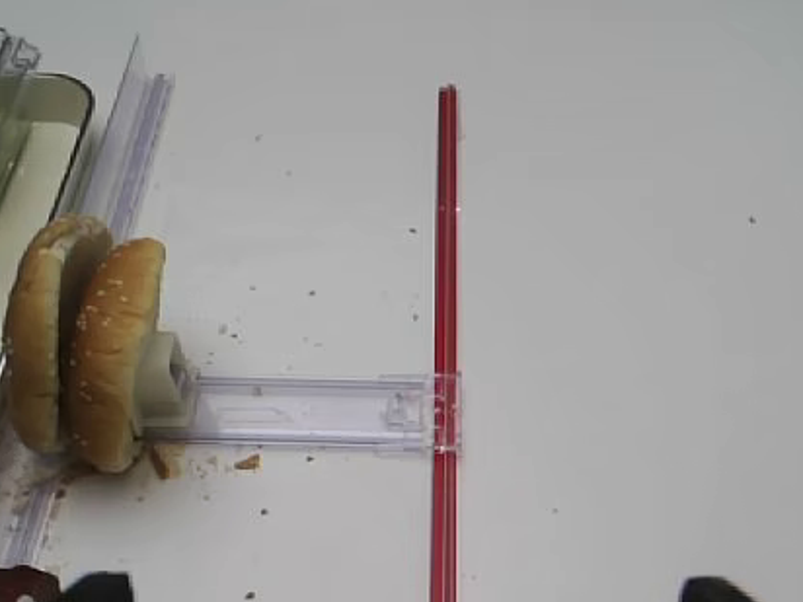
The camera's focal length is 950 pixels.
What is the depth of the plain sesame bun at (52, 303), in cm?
35.2
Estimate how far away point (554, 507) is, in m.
0.39
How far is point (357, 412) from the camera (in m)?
0.41
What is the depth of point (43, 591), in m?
0.32
